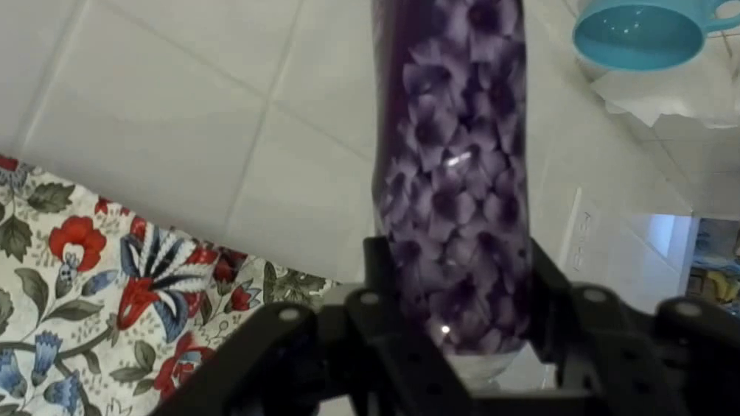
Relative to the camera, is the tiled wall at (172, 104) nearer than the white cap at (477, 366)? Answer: No
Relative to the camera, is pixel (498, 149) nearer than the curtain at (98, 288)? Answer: Yes
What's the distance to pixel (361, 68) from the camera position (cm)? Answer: The camera is 37.6 centimeters from pixel (361, 68).
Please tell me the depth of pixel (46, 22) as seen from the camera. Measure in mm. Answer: It's about 239 millimeters away.
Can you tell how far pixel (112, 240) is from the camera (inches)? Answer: It's 7.4 inches away.
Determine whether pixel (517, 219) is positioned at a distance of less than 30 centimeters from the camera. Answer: Yes
